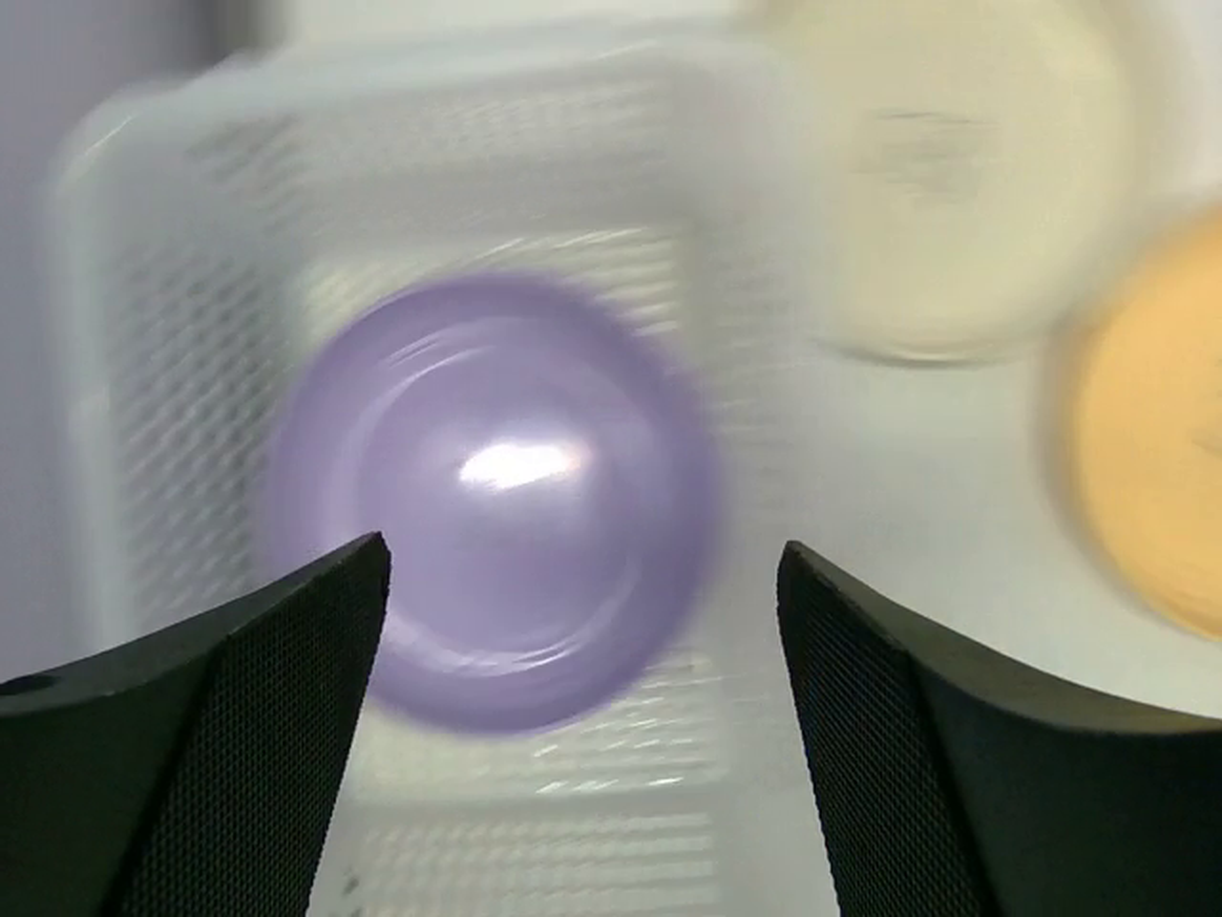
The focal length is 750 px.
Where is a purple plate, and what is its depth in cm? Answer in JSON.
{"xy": [493, 497], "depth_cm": 34.9}
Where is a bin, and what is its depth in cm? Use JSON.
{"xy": [172, 383], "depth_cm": 28.9}
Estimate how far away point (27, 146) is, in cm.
26.3
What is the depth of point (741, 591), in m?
0.35
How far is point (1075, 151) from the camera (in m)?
0.34
